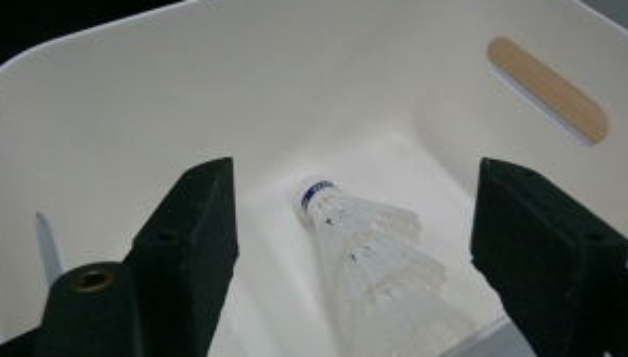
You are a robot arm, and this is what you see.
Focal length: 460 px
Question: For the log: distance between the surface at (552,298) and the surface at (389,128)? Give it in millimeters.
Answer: 277mm

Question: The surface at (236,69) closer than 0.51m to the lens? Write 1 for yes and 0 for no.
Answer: 1

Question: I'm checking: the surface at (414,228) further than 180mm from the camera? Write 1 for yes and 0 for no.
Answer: 1

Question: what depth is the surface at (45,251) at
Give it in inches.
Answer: 7in

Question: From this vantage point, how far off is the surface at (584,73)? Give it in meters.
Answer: 0.23m

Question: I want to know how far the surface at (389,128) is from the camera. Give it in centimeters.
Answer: 35cm

